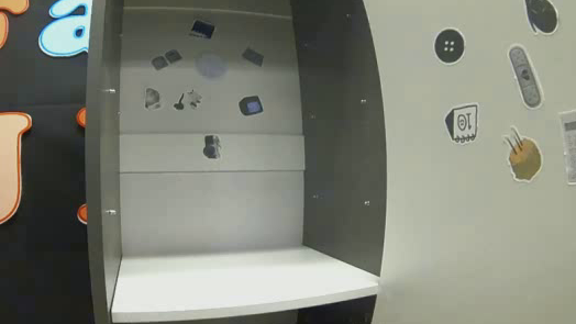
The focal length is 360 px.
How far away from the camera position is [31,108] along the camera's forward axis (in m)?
0.64

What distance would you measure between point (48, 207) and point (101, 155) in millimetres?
498

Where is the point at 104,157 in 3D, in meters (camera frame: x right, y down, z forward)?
(-0.184, -0.007, 0.321)

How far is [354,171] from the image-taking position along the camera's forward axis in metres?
0.55

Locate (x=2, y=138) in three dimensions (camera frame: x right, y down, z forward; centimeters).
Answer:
(-63.0, -7.4, 59.8)

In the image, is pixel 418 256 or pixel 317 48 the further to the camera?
pixel 317 48

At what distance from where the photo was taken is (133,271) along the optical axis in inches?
17.55

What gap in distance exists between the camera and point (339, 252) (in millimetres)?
568

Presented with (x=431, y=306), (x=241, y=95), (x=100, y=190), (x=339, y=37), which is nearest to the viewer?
(x=100, y=190)

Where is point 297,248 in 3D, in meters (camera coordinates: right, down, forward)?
(0.024, 0.186, 0.659)

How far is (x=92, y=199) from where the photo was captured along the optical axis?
0.29m

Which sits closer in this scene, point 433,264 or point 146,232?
point 433,264

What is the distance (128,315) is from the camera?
29.1 cm

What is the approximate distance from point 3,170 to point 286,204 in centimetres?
63.7

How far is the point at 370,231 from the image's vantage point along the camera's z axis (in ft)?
1.62

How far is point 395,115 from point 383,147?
56 millimetres

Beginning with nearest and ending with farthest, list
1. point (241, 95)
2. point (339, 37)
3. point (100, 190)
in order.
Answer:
1. point (100, 190)
2. point (339, 37)
3. point (241, 95)

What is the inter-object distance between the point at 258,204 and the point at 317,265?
0.651 feet

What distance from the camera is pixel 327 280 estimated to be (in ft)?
1.45

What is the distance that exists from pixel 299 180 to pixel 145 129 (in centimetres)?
32.1

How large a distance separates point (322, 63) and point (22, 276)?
841 mm

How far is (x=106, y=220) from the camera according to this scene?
31.0cm

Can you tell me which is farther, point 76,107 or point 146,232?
point 76,107
